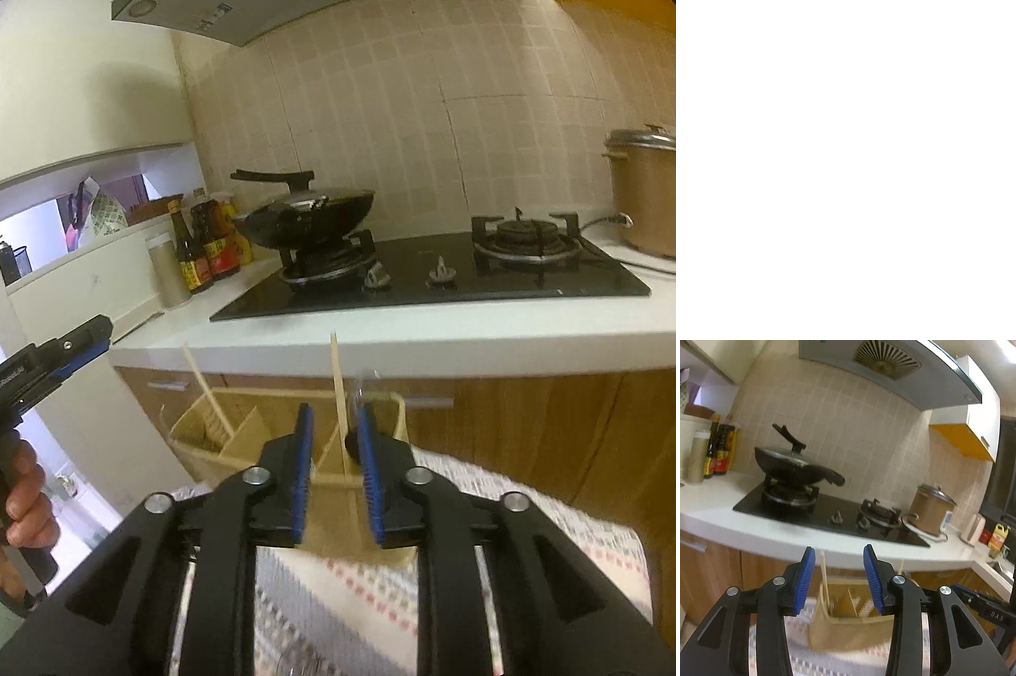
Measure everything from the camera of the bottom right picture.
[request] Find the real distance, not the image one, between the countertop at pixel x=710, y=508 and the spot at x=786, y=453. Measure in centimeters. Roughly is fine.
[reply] 29
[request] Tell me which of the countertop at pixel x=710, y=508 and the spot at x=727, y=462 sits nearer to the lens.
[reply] countertop at pixel x=710, y=508
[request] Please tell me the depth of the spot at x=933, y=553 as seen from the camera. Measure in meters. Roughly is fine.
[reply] 0.55
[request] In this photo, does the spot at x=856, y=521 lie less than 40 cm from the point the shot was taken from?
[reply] No.
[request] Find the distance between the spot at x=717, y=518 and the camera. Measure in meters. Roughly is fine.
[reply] 0.28
